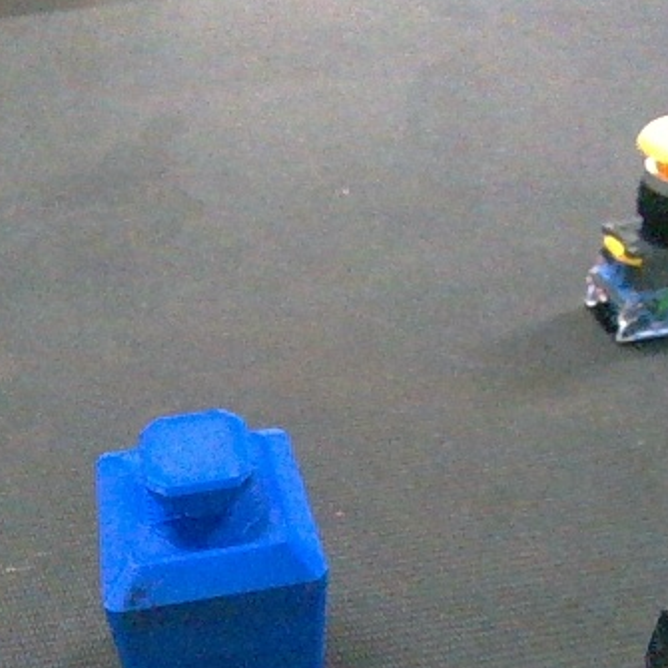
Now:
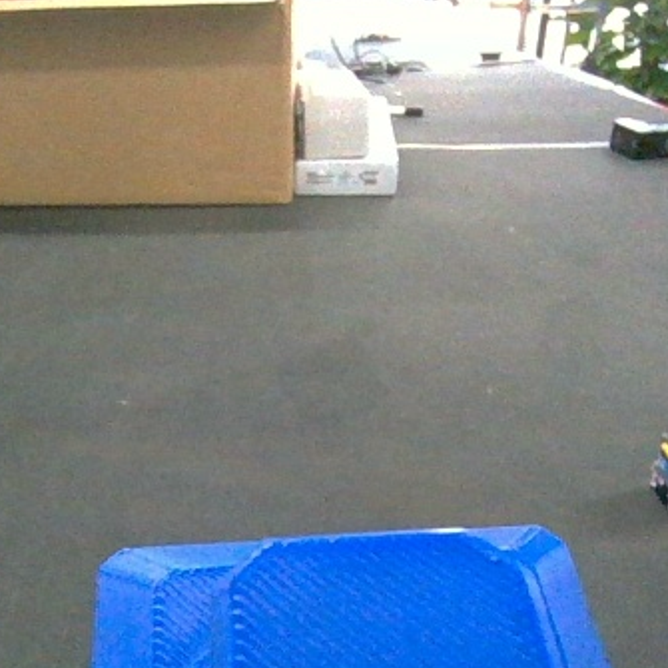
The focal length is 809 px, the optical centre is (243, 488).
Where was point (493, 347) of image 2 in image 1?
[346, 132]
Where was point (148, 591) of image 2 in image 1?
moved
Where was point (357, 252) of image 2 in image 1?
[162, 27]
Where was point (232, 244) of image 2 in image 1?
out of view
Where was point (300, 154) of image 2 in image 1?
out of view
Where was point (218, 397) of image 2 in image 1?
out of view
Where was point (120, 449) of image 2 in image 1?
out of view
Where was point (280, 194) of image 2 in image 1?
out of view
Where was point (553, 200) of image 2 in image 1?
out of view
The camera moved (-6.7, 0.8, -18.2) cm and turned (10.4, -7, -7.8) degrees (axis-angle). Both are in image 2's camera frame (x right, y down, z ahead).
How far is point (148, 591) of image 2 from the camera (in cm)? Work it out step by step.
In image 1: it moved, so can't triangulate
Depth by eye ~ 7.2 cm
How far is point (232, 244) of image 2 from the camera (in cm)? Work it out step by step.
In image 1: out of view, so can't triangulate
Depth by eye ~ 95.7 cm
